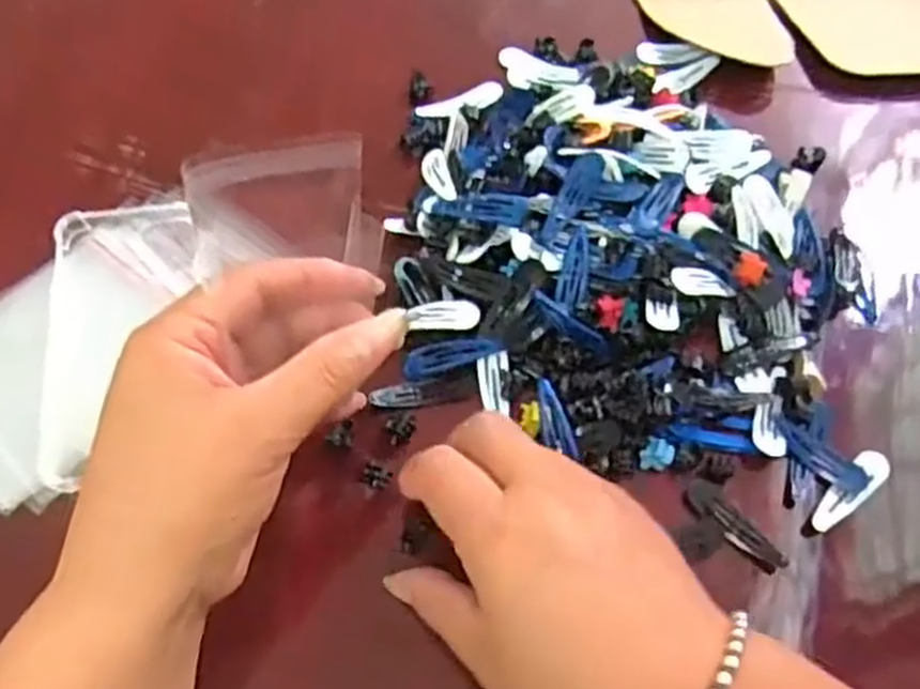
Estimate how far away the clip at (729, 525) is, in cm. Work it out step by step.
Edge pixels: (689, 481), (777, 570)
Real size ~ 5.2 cm
Size in pixels = sqrt((777 - 689)**2 + (570 - 481)**2) = 125 px
Focal length ~ 840 px
Distance = focal length * real size / size in pixels = 840 * 5.2 / 125 = 34.9 cm
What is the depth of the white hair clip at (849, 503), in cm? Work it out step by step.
Edge pixels: (883, 454), (815, 531)
Real size ~ 4.3 cm
Size in pixels = sqrt((883 - 815)**2 + (531 - 454)**2) = 103 px
Distance = focal length * real size / size in pixels = 840 * 4.3 / 103 = 35.1 cm
